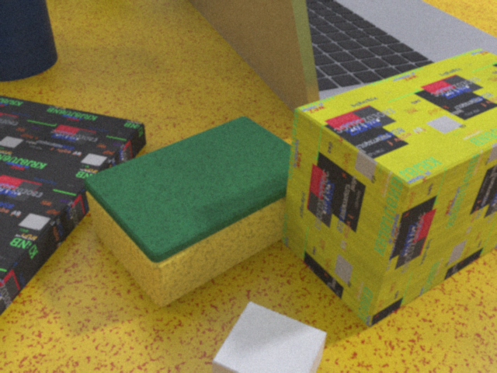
Operator: Based on this photo, what's the distance between the sponge at (192, 206) and the spot at (293, 33) in cm? Round it.
Robot: 13
Operator: What's the distance from my viewpoint to the sponge at (192, 206) in cm? Round it.
Robot: 22
Operator: What's the camera depth reading for the spot at (268, 236) in cm? Round it.
Robot: 25
Operator: In this image, which is closer: the spot at (368, 19) or the box at (396, 183)?
Robot: box at (396, 183)
Operator: Find the real distance, not the image one, between the spot at (268, 236) and the box at (396, 183). Use cm. Round it.
Robot: 9
Operator: how far the spot at (491, 6) from the spot at (100, 120)
Use cm. Round it.
Robot: 46
Operator: What is the direct line distance between the spot at (368, 19) and the spot at (418, 293) in cm? Round it.
Robot: 33
